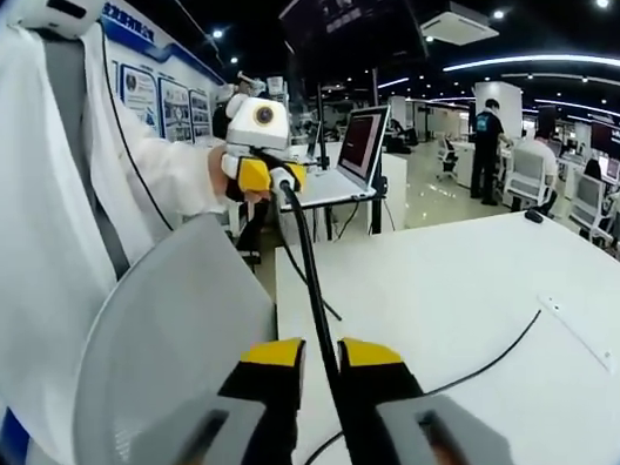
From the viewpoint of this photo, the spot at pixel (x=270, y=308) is 0.49 m away.
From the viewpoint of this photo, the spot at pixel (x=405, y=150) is 5.10 m away.
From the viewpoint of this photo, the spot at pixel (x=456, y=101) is 4.43 m away.
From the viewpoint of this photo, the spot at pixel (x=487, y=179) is 2.77 m away.
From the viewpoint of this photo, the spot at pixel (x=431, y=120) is 4.78 m away.
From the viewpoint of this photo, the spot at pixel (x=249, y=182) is 0.26 m away.
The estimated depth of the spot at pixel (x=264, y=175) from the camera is 0.25 m.
